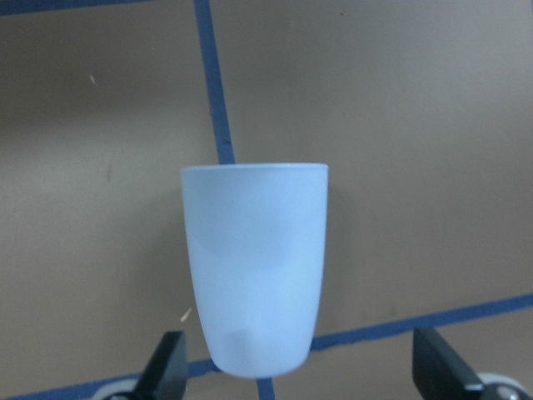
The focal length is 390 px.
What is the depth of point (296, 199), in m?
0.179
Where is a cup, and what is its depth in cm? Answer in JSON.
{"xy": [256, 216], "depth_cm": 17.8}
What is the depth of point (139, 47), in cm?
24.4
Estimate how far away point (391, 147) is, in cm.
25.8
